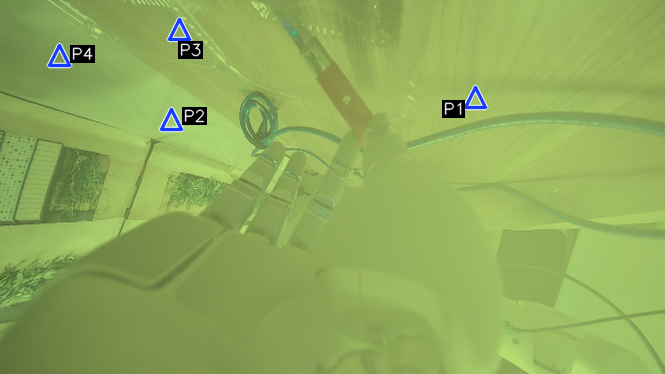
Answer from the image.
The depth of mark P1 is 6.5 inches.
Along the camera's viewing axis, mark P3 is 10.3 inches out.
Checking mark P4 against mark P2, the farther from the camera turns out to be mark P2.
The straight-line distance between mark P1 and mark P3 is 12.2 inches.
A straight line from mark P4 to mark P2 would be 8.1 inches long.
